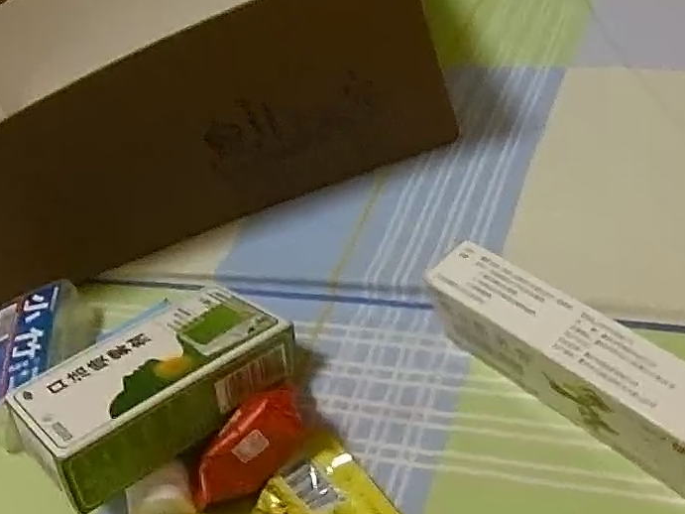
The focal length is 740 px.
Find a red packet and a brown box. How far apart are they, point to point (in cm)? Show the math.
Red packet: pixel (260, 436), depth: about 27.7 cm
Brown box: pixel (227, 55), depth: about 30.7 cm
Offset across the image: about 16.8 cm
Depth offset = 30.7 - 27.7 = 3.0 cm
Total distance = sqrt(offset across the image^2 + depth offset^2) = sqrt(16.8^2 + 3.0^2) = 17.1 cm
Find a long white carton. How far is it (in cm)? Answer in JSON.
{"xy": [634, 395], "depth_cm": 23.3}
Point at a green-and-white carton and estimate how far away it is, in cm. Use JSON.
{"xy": [156, 386], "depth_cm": 27.3}
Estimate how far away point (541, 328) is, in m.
0.256
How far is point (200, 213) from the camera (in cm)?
38.1
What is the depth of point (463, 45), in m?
0.426
